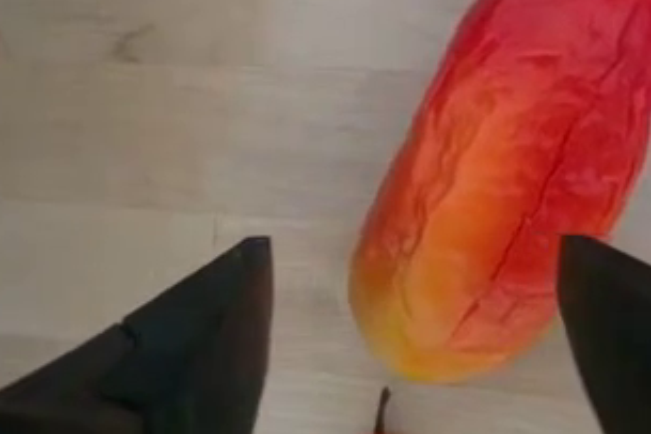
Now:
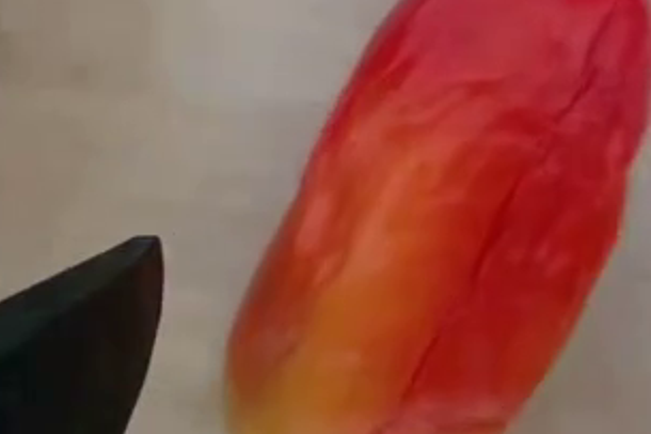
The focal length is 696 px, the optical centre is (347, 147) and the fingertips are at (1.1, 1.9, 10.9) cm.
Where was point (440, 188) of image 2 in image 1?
[517, 134]
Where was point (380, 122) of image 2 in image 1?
[472, 88]
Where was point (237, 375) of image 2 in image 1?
[365, 274]
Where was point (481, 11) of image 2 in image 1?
[542, 6]
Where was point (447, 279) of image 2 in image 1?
[522, 196]
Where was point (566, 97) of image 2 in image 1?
[605, 66]
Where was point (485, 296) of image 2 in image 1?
[550, 207]
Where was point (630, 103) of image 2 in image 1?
out of view
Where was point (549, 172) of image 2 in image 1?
[593, 120]
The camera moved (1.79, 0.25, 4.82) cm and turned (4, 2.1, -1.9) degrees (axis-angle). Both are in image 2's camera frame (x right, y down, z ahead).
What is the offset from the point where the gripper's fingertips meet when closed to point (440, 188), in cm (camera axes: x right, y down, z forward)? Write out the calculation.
Same point in image 1: (517, 134)
Lens distortion: small
Without the rotation = (517, 134) rotated by (-4, -2.1, 1.9) degrees = (490, 188)
Disparity in x = 490 - 440 = 50 px
Pixels from centre = 490 - 347 = 143 px
Depth = (focal length · move right - pixels from centre · move ahead) / disparity = (696 · 1.79 - 143 · 4.82) / 50 = (1245.84 - 689.26) / 50 = 556.58 / 50 = 11.1 cm
Right of the camera = (x - centre x) · depth / focal length = (440 - 347) · 11.1 / 696 = 1.5 cm
Down from the camera = (y - centre y) · depth / focal length = (188 - 147) · 11.1 / 696 = 0.7 cm
Offset = (right, down, depth) - fingertips = (1.5, 0.7, 11.1) - (1.1, 1.9, 10.9) = (0.4, -1.2, 0.2) cm
Between the fingers? maybe
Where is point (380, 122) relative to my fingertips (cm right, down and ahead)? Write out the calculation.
Same point in image 1: (472, 88)
Lens distortion: small
Without the rotation = (472, 88) rotated by (-4, -2.1, 1.9) degrees = (447, 141)
Disparity in x = 447 - 380 = 67 px
Pixels from centre = 447 - 347 = 100 px
Depth = (focal length · move right - pixels from centre · move ahead) / disparity = (696 · 1.79 - 100 · 4.82) / 67 = (1245.84 - 482) / 67 = 763.84 / 67 = 11.4 cm
Right of the camera = (x - centre x) · depth / focal length = (380 - 347) · 11.4 / 696 = 0.5 cm
Down from the camera = (y - centre y) · depth / focal length = (122 - 147) · 11.4 / 696 = -0.4 cm
Offset = (right, down, depth) - fingertips = (0.5, -0.4, 11.4) - (1.1, 1.9, 10.9) = (-0.6, -2.3, 0.5) cm
Between the fingers? no
